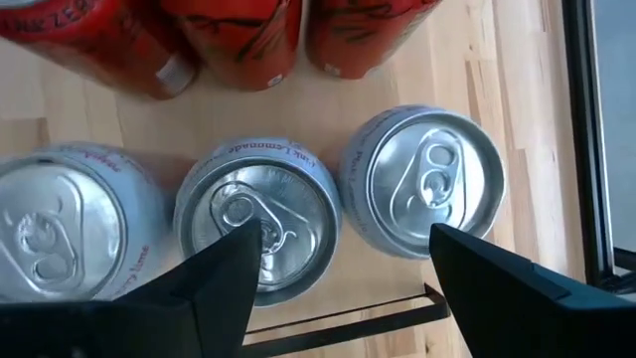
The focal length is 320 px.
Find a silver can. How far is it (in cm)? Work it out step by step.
Position in the image: (422, 179)
Edges: (345, 207), (496, 151)
Span in the image = sqrt((496 - 345)**2 + (207 - 151)**2) = 161 px
Actual span ~ 6.0 cm
Distance = focal length * actual span / span in the image = 320 * 6.0 / 161 = 11.9 cm
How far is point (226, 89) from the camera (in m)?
0.22
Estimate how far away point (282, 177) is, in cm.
11.5
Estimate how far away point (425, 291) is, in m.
0.25
